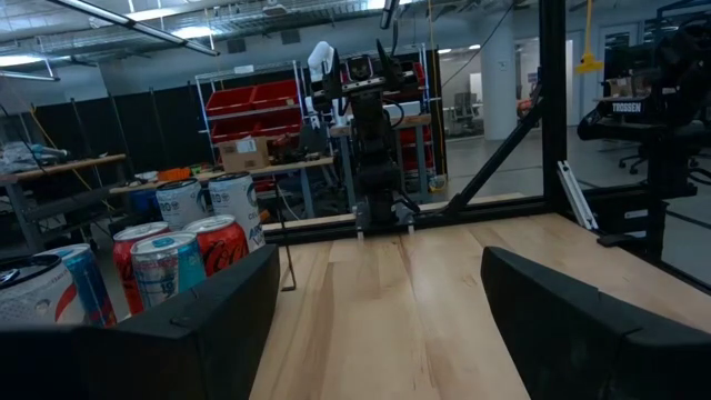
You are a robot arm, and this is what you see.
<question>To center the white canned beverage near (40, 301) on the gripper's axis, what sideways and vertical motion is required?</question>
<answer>191 millimetres to the left; 66 millimetres down.</answer>
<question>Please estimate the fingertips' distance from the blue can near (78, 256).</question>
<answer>309 millimetres.</answer>
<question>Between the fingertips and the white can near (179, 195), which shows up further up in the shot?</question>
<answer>The white can near (179, 195).</answer>
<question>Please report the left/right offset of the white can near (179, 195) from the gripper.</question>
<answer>242 millimetres to the left.</answer>
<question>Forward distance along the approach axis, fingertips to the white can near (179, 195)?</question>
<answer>341 millimetres.</answer>
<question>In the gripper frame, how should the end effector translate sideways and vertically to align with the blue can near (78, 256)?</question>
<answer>245 millimetres to the left; 87 millimetres down.</answer>
